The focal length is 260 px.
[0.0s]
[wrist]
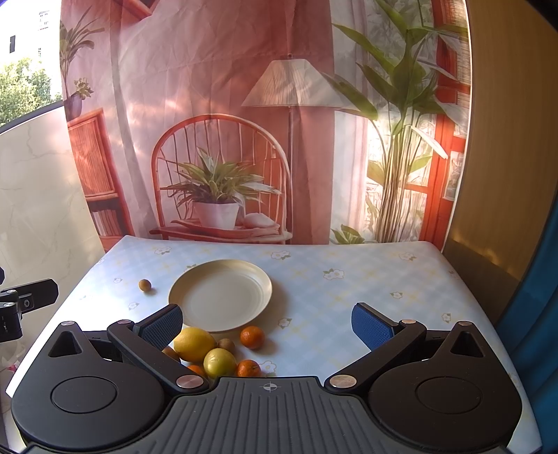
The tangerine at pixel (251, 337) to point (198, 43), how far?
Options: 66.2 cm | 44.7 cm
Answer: 66.2 cm
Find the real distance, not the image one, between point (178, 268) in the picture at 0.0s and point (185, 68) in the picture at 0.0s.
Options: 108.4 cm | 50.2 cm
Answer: 50.2 cm
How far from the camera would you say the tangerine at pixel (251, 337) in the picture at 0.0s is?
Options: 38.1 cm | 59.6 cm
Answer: 38.1 cm
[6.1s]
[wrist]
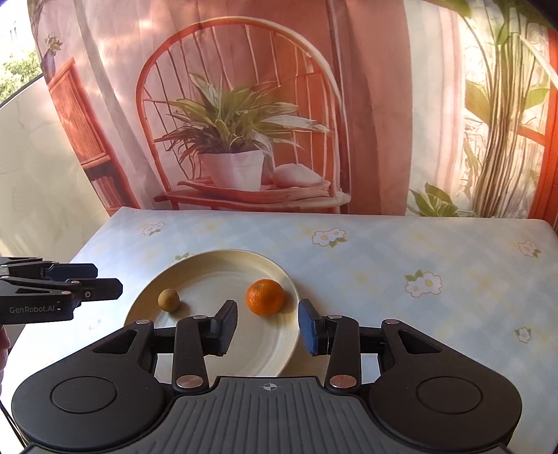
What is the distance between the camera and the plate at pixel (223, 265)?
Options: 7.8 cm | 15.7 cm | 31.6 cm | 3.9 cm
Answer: 31.6 cm
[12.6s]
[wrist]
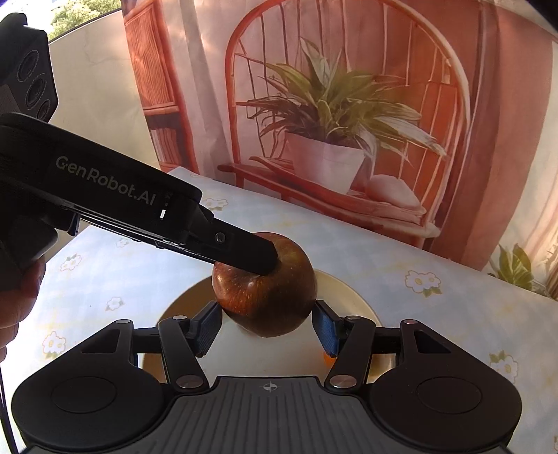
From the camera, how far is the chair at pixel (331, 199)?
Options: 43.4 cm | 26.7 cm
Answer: 43.4 cm
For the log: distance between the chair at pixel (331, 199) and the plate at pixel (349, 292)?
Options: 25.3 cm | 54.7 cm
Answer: 25.3 cm
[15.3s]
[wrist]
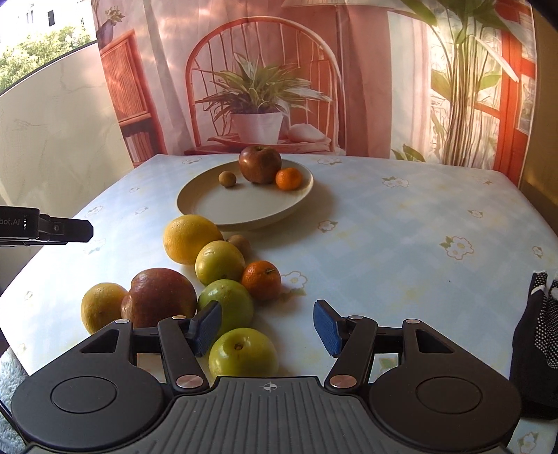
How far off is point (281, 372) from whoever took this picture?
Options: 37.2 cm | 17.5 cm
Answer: 17.5 cm
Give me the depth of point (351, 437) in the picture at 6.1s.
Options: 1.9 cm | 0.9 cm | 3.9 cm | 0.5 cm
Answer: 3.9 cm
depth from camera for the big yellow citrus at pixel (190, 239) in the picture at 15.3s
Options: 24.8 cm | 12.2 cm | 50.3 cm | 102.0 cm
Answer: 24.8 cm
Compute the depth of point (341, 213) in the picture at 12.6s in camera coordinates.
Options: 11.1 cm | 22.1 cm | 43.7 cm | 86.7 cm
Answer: 43.7 cm
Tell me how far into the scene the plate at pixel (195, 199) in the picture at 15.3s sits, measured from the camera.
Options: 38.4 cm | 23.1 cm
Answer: 38.4 cm
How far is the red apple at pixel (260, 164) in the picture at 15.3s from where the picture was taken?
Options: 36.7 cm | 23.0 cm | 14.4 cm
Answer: 36.7 cm
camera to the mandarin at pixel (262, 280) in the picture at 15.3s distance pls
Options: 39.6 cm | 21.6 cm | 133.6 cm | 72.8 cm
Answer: 21.6 cm
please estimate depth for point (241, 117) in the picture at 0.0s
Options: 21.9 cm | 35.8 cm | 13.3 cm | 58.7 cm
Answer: 58.7 cm
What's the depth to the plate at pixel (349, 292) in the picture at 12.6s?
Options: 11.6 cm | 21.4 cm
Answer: 21.4 cm
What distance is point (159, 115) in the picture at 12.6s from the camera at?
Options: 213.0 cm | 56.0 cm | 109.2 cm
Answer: 56.0 cm
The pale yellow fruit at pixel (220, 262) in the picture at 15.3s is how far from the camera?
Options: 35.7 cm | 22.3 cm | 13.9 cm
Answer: 22.3 cm
